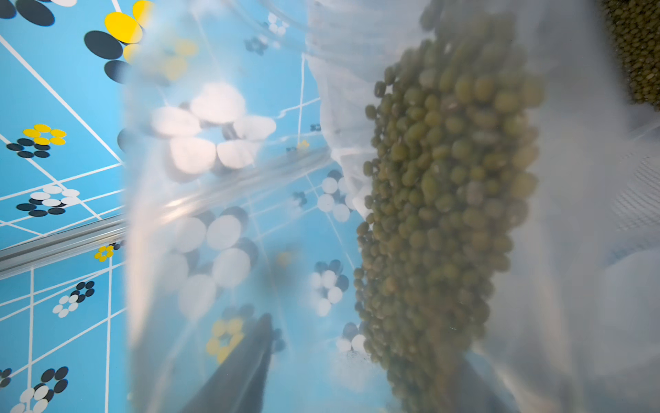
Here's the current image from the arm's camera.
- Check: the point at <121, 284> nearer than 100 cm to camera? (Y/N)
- Y.
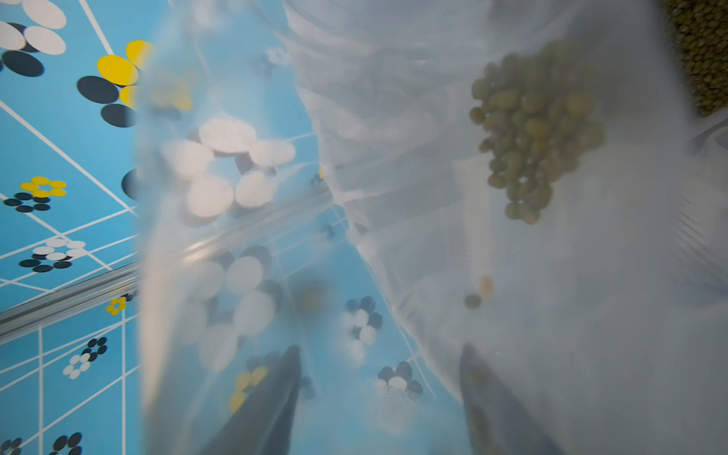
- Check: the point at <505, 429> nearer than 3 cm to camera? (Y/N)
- N.
